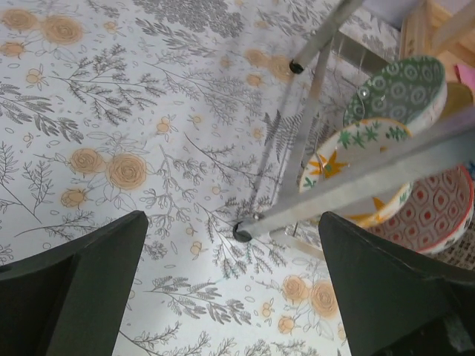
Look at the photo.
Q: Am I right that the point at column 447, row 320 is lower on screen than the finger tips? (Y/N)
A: Y.
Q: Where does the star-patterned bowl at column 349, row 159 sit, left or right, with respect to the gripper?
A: I'm going with right.
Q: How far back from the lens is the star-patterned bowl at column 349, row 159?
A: 319 millimeters from the camera.
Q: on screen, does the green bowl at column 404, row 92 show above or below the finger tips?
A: The green bowl at column 404, row 92 appears above the finger tips in the image.
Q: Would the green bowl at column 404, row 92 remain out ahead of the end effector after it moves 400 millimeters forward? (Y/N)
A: N
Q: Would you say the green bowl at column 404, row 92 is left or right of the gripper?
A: The answer is right.
